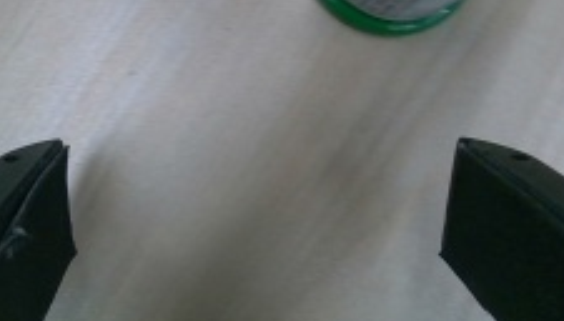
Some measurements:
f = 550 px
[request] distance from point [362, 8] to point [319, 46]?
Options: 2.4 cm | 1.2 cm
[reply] 1.2 cm
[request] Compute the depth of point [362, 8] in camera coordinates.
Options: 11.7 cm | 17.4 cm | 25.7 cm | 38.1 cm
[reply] 11.7 cm
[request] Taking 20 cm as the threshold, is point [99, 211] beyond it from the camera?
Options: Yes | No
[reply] No
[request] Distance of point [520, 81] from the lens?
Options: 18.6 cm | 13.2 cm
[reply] 13.2 cm
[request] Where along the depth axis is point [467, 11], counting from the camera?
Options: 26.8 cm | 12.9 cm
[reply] 12.9 cm
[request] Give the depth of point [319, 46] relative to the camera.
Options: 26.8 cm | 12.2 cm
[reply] 12.2 cm
